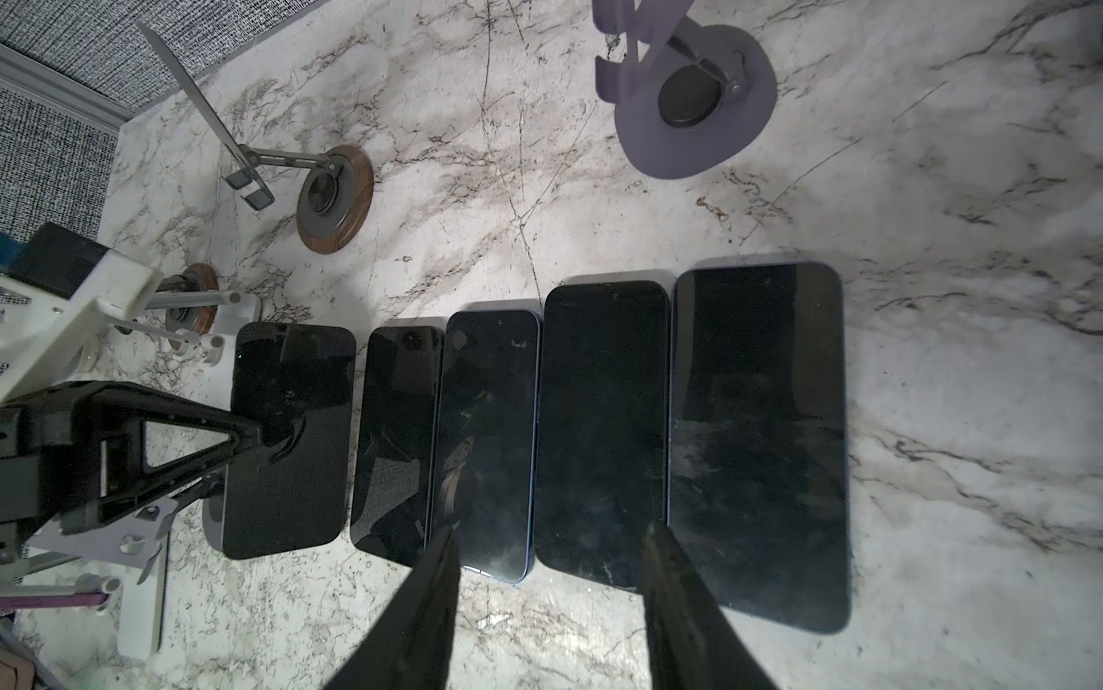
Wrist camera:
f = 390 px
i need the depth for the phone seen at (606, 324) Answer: 21.2 cm or so.
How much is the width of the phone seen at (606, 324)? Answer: 6.9 cm
